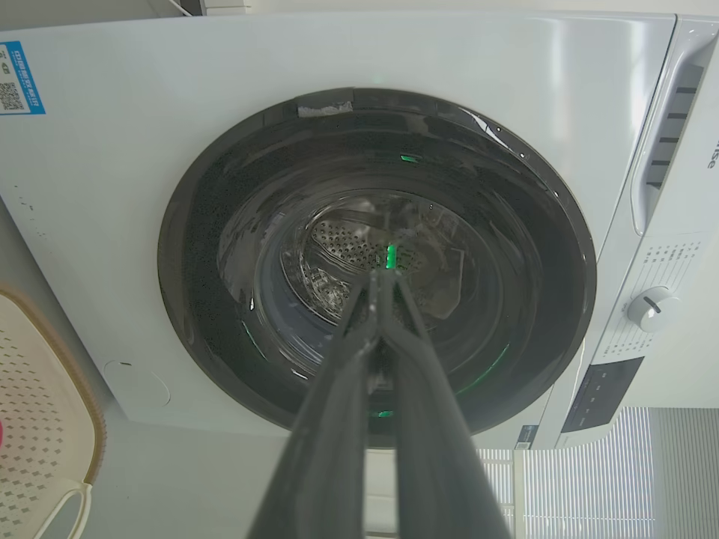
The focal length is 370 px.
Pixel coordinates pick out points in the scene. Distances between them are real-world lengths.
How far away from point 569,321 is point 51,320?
2.292 ft

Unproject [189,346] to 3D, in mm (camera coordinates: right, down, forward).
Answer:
(-222, 101, 502)

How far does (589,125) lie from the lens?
0.32 m

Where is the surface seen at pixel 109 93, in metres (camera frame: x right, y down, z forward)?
(-0.252, -0.178, 0.378)

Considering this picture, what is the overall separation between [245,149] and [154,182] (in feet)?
0.45

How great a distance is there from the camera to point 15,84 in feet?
1.28

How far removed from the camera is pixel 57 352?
42.5cm

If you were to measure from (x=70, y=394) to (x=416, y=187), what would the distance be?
0.47 metres

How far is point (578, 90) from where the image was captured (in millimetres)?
306

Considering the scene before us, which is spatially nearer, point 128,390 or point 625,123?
point 625,123

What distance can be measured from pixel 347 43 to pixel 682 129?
1.066ft

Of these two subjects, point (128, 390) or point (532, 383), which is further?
point (128, 390)

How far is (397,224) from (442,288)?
10.9 cm

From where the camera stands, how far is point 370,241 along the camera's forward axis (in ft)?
1.53

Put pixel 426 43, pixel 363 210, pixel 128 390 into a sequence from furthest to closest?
pixel 128 390 → pixel 363 210 → pixel 426 43

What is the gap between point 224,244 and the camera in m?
0.43

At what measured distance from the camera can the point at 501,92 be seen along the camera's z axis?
31.5cm

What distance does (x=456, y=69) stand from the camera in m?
0.31

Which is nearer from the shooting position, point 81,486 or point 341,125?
point 341,125

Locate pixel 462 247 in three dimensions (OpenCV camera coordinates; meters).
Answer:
(0.121, -0.026, 0.425)

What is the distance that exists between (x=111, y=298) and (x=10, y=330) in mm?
131

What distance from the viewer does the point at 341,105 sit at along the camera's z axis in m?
0.32

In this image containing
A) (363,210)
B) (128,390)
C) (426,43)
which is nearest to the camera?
(426,43)
